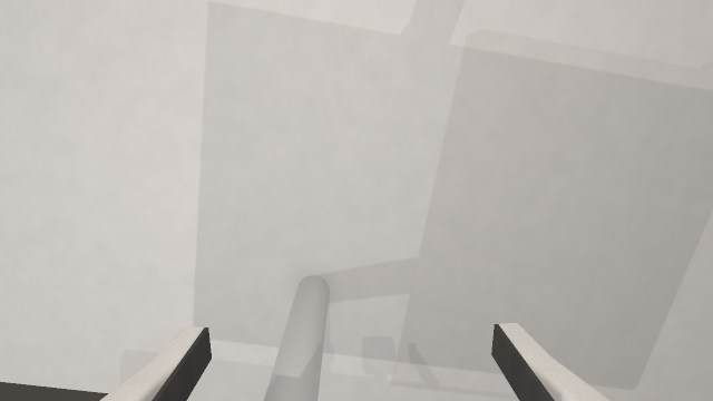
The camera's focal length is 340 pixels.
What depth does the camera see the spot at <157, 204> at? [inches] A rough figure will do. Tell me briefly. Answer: Depth: 34 inches.
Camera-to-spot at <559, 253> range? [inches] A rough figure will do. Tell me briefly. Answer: That's 37 inches.
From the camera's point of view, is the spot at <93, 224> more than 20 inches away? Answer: yep
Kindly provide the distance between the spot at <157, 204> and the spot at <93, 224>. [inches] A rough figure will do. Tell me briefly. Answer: They're about 7 inches apart.
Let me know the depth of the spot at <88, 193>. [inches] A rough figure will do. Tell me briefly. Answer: Somewhere near 34 inches.
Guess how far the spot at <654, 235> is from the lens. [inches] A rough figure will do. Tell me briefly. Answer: The camera is 36 inches from the spot at <654, 235>.
